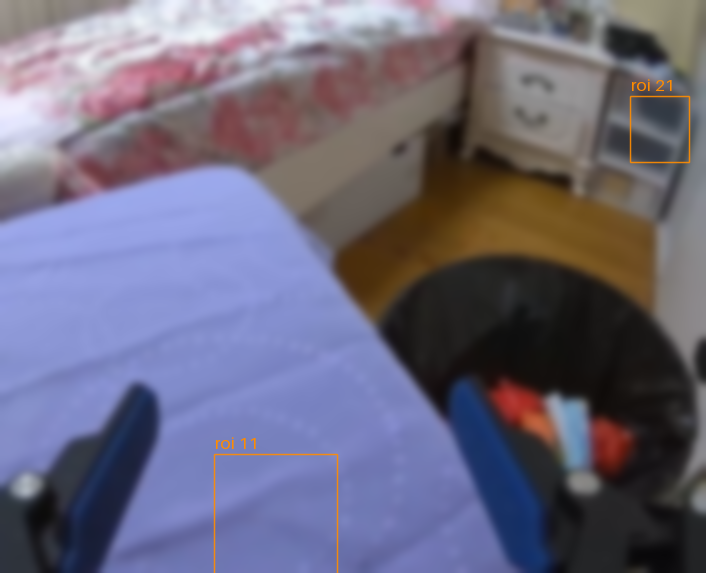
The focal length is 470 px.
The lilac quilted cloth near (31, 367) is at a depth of 0.7 ft.
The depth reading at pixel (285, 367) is 0.7 ft.
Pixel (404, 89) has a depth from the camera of 4.0 ft.
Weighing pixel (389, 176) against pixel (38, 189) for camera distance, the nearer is pixel (38, 189).
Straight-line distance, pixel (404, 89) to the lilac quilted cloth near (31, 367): 4.0 ft.
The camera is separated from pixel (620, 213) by 5.2 ft.
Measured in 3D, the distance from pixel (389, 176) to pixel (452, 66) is 1.7 ft.
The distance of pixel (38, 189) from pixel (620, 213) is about 6.0 ft.
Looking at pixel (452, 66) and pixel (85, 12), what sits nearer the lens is pixel (452, 66).
